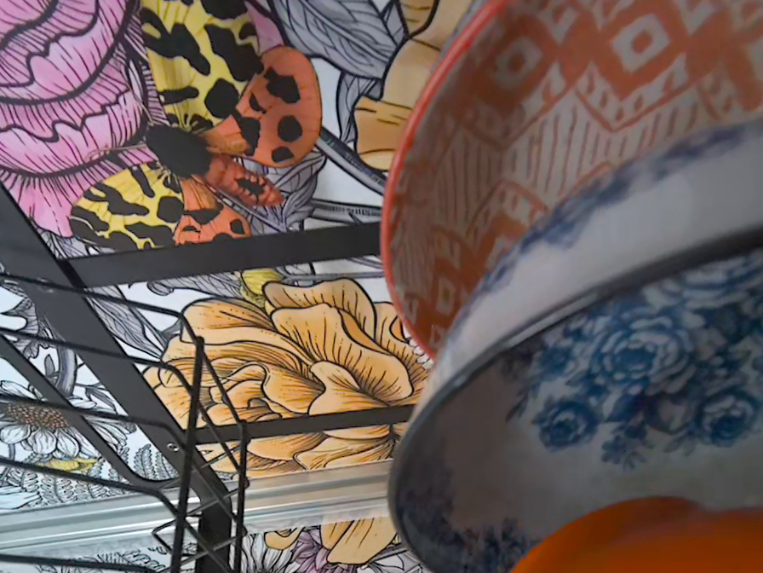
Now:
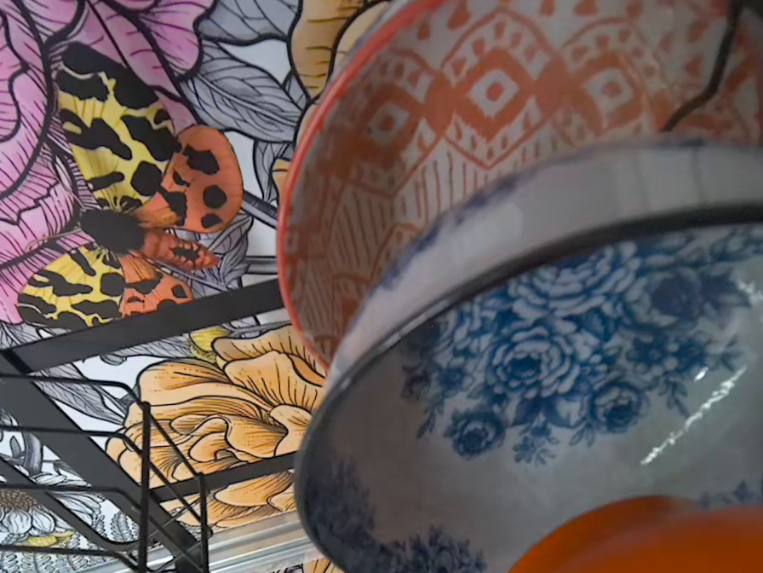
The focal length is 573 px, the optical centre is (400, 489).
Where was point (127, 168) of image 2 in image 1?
[203, 84]
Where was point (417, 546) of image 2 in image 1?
[490, 538]
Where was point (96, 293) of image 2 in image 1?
[152, 216]
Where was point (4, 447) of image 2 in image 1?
[40, 363]
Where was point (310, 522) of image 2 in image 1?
[397, 502]
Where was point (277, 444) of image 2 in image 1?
[312, 401]
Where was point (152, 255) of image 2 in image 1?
[215, 183]
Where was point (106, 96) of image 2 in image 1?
[192, 0]
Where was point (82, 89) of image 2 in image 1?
out of view
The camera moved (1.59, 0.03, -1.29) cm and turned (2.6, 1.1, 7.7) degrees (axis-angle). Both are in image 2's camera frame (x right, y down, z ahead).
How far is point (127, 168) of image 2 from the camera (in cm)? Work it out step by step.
Match in image 1: (203, 84)
Lens distortion: small, but non-square pixels can throw off triangulation
Estimated depth ≈ 26.0 cm
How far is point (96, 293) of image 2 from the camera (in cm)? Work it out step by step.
Match in image 1: (152, 216)
Lens distortion: small, but non-square pixels can throw off triangulation
Estimated depth ≈ 31.4 cm
